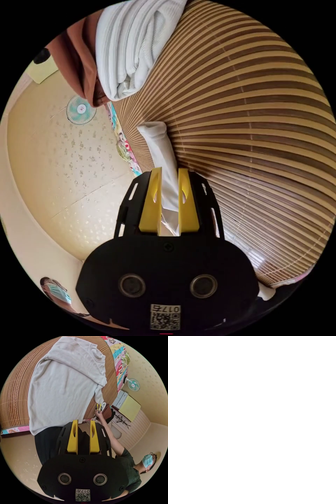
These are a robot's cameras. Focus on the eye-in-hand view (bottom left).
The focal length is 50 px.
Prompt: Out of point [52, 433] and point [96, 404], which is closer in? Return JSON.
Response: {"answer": "point [52, 433]"}

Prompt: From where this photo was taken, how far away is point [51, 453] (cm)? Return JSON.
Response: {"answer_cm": 28}

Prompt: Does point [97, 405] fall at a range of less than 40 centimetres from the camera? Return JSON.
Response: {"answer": false}

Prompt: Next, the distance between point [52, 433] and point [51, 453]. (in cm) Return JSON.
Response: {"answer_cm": 18}

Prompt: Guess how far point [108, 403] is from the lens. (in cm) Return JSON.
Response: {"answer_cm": 117}

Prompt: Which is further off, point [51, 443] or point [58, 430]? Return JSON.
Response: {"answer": "point [58, 430]"}

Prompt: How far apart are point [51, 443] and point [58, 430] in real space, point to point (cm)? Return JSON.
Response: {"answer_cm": 15}

